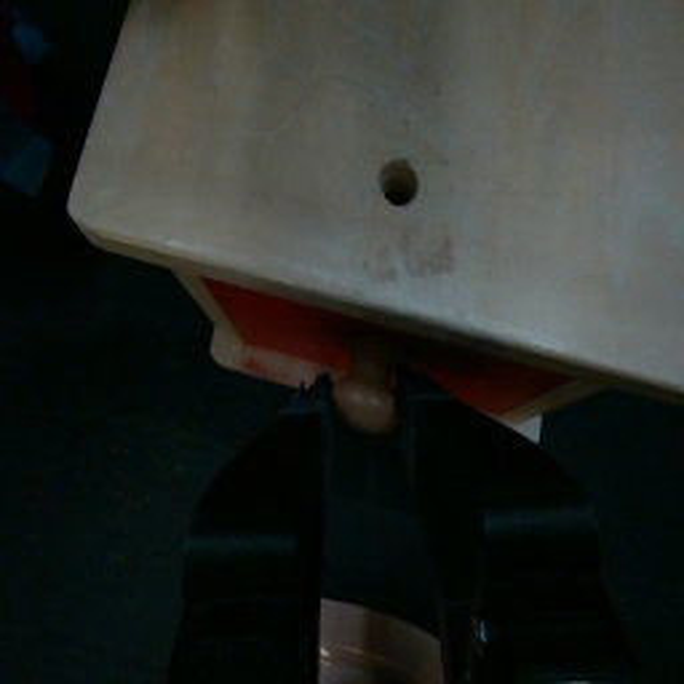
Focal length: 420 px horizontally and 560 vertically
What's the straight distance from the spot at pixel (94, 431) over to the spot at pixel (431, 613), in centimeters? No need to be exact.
17
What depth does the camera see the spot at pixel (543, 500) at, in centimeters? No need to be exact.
7
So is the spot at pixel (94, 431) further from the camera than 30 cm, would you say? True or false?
False
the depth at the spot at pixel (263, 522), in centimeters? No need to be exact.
7
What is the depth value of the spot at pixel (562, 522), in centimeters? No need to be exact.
7
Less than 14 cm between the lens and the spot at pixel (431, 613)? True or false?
False
